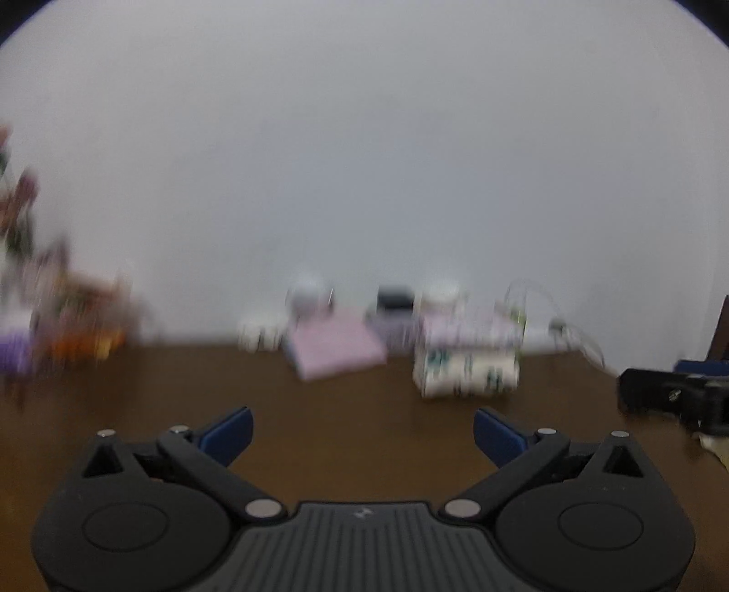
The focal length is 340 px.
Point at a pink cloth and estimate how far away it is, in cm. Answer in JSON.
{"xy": [325, 346], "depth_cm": 56.2}
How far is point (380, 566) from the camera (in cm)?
4.6
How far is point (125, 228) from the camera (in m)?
0.58
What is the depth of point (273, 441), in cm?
37.5
